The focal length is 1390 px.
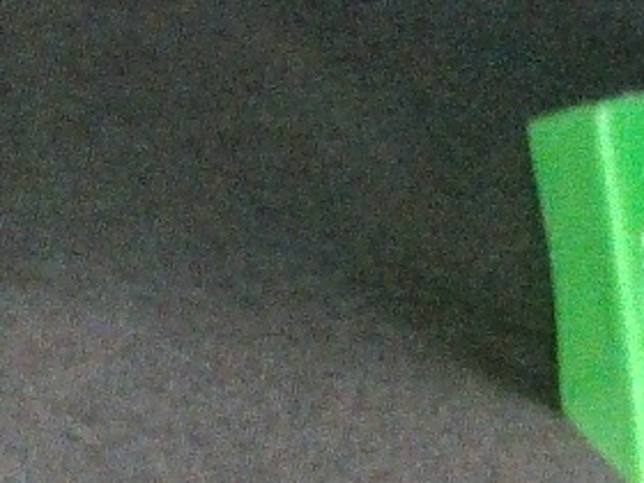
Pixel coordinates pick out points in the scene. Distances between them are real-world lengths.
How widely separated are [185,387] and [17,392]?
1.7 cm

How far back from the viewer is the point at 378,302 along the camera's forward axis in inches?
5.70

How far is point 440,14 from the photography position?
14.3cm

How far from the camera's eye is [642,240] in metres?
0.106

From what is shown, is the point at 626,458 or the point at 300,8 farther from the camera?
the point at 300,8

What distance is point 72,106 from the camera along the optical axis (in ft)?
0.475

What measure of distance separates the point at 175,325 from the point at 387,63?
35 mm

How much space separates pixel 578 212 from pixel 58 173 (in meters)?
0.055

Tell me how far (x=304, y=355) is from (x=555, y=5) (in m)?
0.044

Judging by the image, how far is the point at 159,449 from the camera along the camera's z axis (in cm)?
14.6

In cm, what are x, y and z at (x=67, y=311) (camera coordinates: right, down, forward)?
(-2.6, 0.7, 14.6)

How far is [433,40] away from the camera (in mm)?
143

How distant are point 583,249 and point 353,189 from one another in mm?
31

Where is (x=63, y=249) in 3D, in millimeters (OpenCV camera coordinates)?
(-27, 1, 145)

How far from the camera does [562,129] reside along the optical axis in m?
0.123

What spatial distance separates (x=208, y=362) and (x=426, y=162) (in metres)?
0.031

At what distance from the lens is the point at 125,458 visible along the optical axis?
0.480 ft

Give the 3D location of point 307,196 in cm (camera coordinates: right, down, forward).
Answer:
(-0.2, -0.5, 14.5)

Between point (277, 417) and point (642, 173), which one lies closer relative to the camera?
point (642, 173)

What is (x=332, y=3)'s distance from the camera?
14.3 cm

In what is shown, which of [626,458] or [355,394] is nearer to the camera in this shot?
[626,458]
